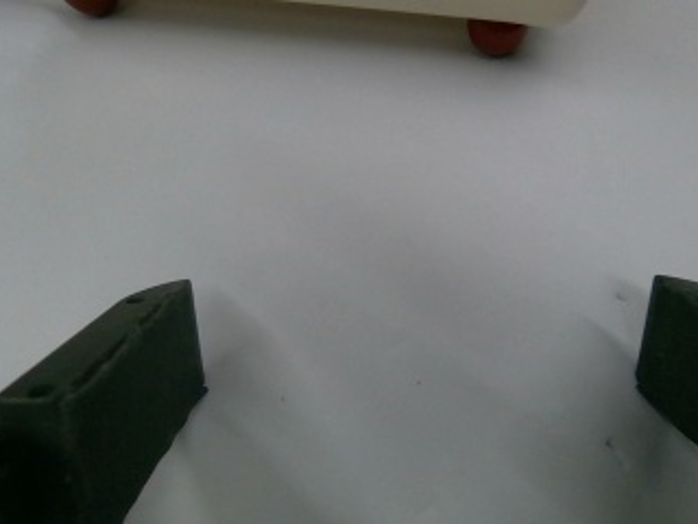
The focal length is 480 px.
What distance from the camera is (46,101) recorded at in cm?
17.8

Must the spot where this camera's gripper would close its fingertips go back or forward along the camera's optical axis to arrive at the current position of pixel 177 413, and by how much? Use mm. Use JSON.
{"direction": "back", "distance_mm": 23}

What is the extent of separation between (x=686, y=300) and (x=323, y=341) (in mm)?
85

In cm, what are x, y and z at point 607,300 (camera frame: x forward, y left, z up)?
(12.8, -7.2, -1.1)

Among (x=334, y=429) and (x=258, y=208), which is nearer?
(x=334, y=429)

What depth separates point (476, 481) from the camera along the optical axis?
0.370ft

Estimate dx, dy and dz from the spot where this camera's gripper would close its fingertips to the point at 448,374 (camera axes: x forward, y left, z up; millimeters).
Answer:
(12, -10, -23)

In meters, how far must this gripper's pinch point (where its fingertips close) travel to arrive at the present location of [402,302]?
0.022

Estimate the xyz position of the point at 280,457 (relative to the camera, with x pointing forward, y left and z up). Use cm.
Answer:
(11.9, 1.7, -4.8)

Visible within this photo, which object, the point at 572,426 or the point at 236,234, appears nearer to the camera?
the point at 572,426

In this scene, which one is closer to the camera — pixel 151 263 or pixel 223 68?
pixel 151 263

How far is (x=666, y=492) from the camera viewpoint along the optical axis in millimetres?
107

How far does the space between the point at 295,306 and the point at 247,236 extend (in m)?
0.028

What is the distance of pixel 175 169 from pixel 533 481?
139mm

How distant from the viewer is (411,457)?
0.381ft

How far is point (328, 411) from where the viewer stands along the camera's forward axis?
0.401 ft

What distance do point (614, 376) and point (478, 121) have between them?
0.296ft

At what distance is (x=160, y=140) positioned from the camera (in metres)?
0.164

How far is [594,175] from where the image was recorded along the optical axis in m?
0.145

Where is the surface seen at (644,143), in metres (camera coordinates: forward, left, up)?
(0.149, -0.097, 0.039)

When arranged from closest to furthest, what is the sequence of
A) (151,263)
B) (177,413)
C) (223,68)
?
(177,413) → (151,263) → (223,68)

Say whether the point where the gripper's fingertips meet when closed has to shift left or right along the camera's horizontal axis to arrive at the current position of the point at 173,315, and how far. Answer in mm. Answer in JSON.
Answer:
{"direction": "left", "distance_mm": 47}

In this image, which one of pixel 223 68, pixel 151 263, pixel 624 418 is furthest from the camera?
pixel 223 68

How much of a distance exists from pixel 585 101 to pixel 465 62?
0.045m

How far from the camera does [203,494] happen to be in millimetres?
109

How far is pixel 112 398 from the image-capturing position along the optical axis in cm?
6.6

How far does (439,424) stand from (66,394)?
8.6 centimetres
